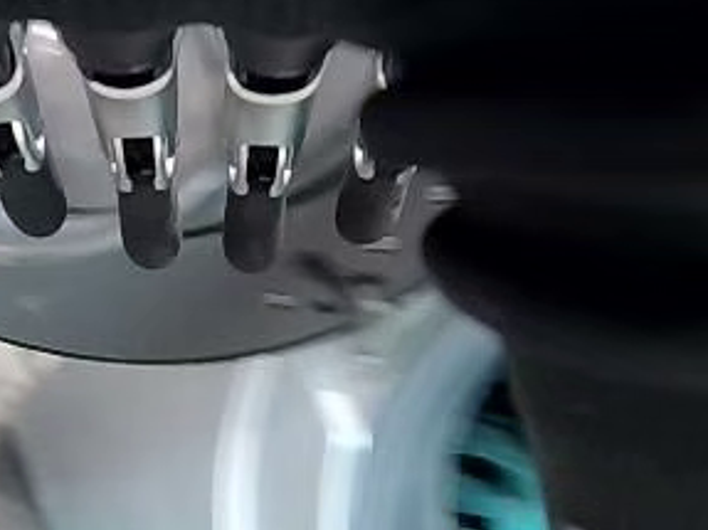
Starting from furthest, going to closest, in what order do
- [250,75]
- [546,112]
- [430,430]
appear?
[430,430]
[250,75]
[546,112]

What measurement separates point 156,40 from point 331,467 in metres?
0.304

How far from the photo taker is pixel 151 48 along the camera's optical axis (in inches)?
5.14

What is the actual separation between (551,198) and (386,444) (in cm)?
33.3

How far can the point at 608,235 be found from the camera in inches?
2.49

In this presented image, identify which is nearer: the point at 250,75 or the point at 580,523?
the point at 580,523

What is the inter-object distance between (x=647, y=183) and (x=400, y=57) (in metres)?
0.022

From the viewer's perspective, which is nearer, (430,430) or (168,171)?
(168,171)

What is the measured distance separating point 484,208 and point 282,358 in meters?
0.334

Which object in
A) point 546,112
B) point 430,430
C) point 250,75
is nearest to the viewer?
point 546,112

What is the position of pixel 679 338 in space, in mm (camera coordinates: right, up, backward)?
(23, -6, -61)

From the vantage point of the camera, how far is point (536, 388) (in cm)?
7.1

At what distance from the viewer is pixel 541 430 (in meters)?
0.073

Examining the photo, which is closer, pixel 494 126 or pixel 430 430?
pixel 494 126

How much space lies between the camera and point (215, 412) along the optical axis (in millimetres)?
418

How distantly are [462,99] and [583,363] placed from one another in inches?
0.90

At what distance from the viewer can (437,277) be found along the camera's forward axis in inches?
3.07

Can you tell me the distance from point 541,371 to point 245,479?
0.359 m

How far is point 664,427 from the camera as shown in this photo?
6.5cm

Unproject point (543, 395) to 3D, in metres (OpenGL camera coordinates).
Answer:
(0.016, -0.012, -0.071)

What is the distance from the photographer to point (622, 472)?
0.225 feet

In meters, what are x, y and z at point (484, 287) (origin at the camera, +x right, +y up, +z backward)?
(0.011, -0.002, -0.071)

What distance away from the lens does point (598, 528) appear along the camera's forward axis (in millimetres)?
72
